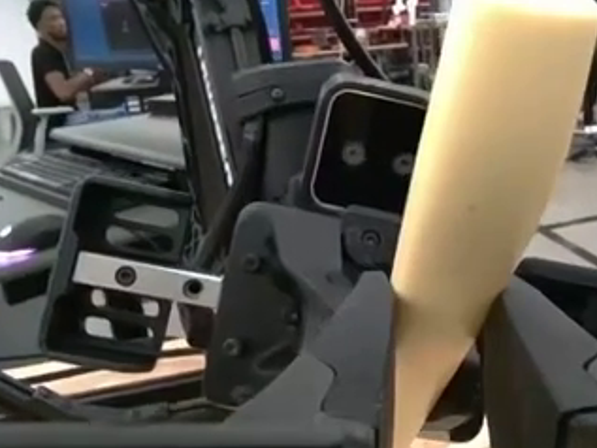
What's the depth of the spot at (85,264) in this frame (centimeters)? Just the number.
19.5
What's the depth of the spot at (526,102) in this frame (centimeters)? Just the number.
7.7
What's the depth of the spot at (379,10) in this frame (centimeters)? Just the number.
499.6
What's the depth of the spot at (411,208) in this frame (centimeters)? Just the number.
9.1
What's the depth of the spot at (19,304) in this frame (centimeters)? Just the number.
86.5
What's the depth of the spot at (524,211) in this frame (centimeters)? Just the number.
8.5
